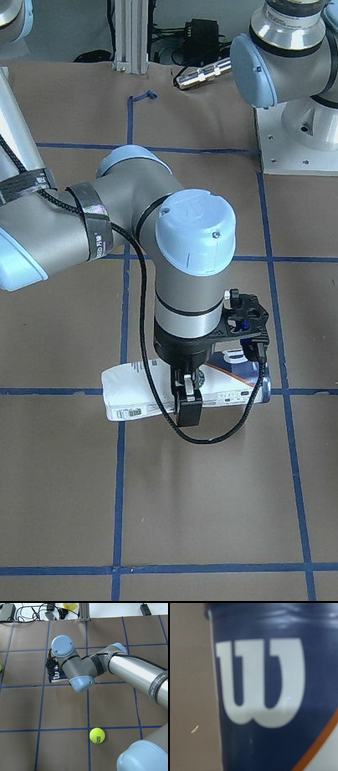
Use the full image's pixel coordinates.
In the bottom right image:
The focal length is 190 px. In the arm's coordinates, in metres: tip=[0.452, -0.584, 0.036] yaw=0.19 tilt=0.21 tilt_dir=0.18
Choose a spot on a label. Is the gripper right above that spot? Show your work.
Label: at (290, 703)
Spot straight below the gripper: (280, 768)
Gap right in the image ≈ 0.018 m
Gap up in the image ≈ 0.052 m
Image right, in the arm's axes = (cos(yaw), sin(yaw)) = (cos(0.19), sin(0.19)) = (0.982, 0.189)
Image up, in the arm's axes = (-sin(yaw), cos(yaw)) = (-0.189, 0.982)
Move = gap right × image right + gap up × image up = 0.018 × (0.982, 0.189) + 0.052 × (-0.189, 0.982) = (0.008, 0.054) m
Goal = tip + move = (0.452, -0.584) + (0.008, 0.054) = (0.460, -0.530) m
Distance to move = √(0.008² + 0.054²) = 0.055 m
Lined up (within 0.02 m)? 0.055 ≥ 0.02, so no
